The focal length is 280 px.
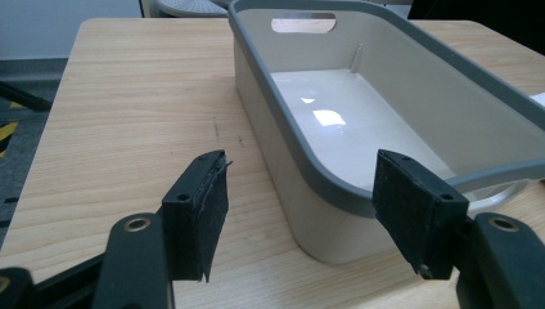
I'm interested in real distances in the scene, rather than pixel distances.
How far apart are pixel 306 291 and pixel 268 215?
60 millimetres

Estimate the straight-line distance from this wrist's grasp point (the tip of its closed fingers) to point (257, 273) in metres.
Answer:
0.100

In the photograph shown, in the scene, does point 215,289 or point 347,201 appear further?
point 215,289

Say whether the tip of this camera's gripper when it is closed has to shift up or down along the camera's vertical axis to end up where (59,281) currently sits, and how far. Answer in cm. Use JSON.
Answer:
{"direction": "down", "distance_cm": 1.9}

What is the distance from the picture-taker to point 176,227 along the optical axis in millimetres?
69

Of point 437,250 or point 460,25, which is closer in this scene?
point 437,250

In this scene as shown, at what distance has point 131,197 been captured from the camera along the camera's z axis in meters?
0.211

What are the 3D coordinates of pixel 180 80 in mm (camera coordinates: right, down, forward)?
(-109, -87, 328)

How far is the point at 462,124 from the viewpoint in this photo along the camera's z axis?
253 millimetres

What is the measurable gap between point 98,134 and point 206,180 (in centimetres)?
22.3

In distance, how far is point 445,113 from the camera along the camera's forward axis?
26.9cm

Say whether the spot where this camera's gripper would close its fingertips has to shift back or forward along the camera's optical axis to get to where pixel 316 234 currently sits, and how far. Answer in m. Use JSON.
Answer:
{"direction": "forward", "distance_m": 0.057}

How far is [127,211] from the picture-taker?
0.202 meters

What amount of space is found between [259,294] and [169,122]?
181 mm

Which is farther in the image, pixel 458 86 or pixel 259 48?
pixel 259 48

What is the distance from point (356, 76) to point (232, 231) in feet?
0.908

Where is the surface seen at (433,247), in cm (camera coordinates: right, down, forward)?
(4.2, 2.4, 7.2)

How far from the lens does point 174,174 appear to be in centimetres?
23.0

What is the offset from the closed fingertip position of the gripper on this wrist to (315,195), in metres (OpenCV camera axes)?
(0.013, 0.014, 0.035)

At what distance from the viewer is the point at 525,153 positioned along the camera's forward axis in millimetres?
209

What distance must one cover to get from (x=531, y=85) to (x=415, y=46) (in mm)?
293

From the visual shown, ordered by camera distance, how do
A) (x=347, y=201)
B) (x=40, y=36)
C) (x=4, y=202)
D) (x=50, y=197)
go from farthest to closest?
1. (x=40, y=36)
2. (x=4, y=202)
3. (x=50, y=197)
4. (x=347, y=201)

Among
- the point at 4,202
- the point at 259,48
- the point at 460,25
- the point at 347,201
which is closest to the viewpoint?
the point at 347,201

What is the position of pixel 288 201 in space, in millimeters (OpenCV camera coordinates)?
(11, 33, 195)

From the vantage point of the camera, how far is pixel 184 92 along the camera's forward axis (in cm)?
31.3

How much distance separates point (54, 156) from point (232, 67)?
21.8 cm

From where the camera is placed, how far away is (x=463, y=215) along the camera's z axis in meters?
0.069
